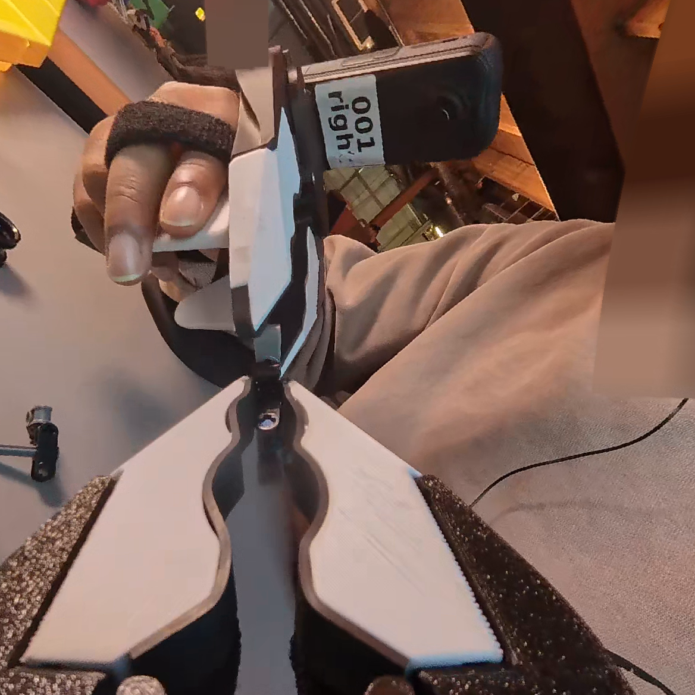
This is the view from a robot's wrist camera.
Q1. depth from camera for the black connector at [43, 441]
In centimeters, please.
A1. Its depth is about 17.2 cm.

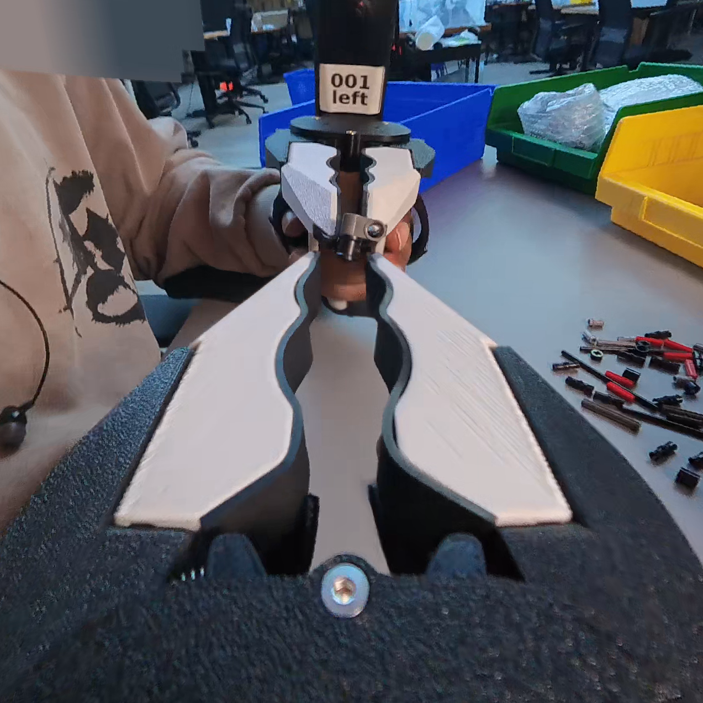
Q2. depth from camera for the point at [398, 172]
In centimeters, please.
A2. Its depth is about 19.9 cm.

